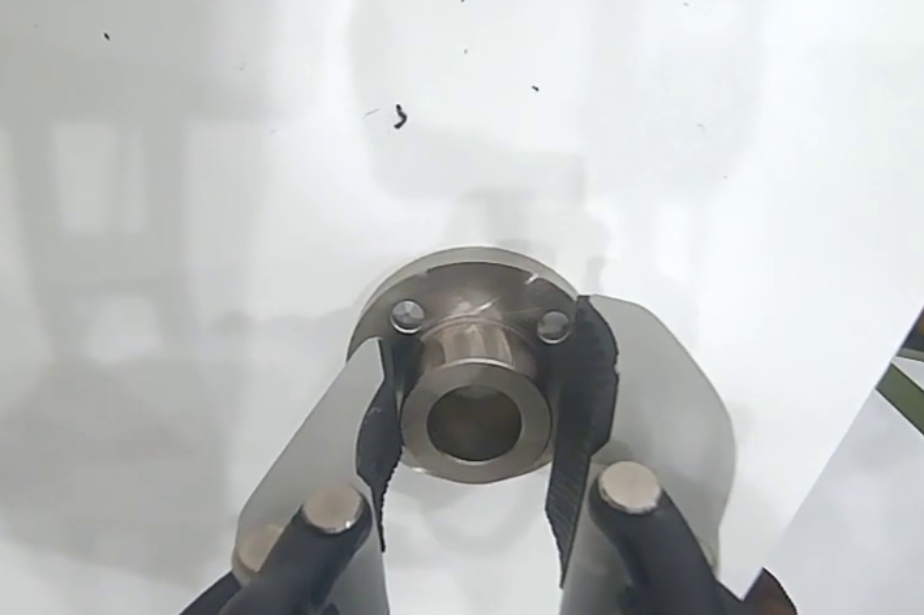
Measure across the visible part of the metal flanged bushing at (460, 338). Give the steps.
Actual size ≈ 4.5 cm
Endpoints: (438, 474), (475, 251)
Size in pixels = √((475 − 438)² + (474 − 251)²) = 226 px
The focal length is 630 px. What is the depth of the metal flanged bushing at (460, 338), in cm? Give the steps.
Distance from the camera = focal length × actual size / size in pixels = 630 × 4.5 / 226 = 12.5 cm
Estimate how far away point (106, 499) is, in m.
0.159
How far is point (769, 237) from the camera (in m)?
0.124
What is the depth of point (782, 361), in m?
0.138
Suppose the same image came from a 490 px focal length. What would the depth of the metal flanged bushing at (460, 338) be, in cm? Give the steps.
Distance from the camera = focal length × actual size / size in pixels = 490 × 4.5 / 226 = 9.8 cm
